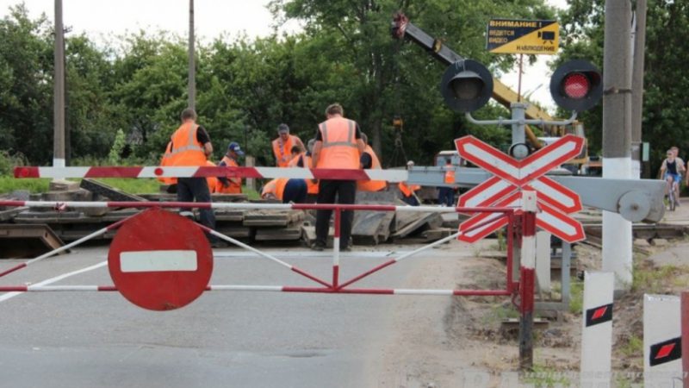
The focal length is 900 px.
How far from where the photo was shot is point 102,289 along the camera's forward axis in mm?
6238

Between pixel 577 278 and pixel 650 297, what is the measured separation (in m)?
6.15

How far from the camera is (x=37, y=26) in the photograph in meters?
43.6

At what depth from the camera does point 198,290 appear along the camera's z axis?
6176 mm

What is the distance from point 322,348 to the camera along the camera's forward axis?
6535 mm

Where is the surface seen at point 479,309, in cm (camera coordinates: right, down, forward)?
(123, 106, 824)

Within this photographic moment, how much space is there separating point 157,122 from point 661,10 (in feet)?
80.0

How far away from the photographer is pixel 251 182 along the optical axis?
28.3m

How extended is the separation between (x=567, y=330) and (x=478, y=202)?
1.31m

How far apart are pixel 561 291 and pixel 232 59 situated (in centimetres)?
4007

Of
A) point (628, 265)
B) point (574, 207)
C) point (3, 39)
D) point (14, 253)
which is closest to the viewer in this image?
point (574, 207)

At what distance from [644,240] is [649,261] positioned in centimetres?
292

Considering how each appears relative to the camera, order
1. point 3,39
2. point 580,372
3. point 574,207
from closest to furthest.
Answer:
point 580,372, point 574,207, point 3,39

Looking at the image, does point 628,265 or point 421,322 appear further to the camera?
point 628,265

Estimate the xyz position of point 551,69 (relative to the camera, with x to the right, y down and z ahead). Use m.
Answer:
(9.45, -5.68, 41.09)

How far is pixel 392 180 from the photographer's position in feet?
26.6

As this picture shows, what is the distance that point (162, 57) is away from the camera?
4850 cm

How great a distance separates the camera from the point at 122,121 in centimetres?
4612

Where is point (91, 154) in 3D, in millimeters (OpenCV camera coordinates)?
(-12085, -1873, 43062)

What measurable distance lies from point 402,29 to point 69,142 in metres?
18.3

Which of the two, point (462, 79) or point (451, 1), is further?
point (451, 1)

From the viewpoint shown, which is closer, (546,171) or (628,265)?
(546,171)

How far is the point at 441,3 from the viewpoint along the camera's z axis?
41875mm
